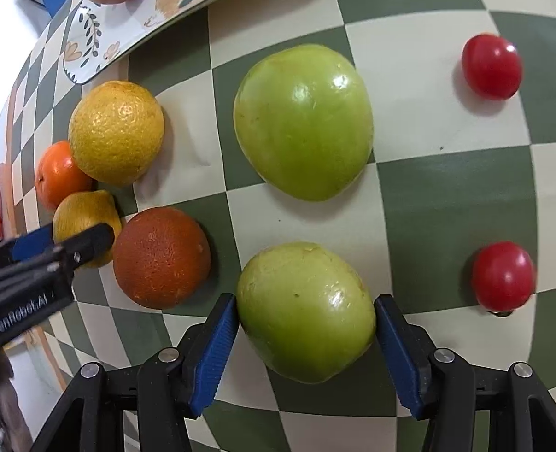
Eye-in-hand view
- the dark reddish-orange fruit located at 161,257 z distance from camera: 4.8 in
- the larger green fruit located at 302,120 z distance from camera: 3.3 in
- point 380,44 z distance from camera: 4.3 in
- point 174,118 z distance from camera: 6.3 in
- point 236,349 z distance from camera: 6.6 in
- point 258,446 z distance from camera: 7.2 in
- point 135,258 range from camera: 4.8 in
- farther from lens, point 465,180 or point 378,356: point 378,356
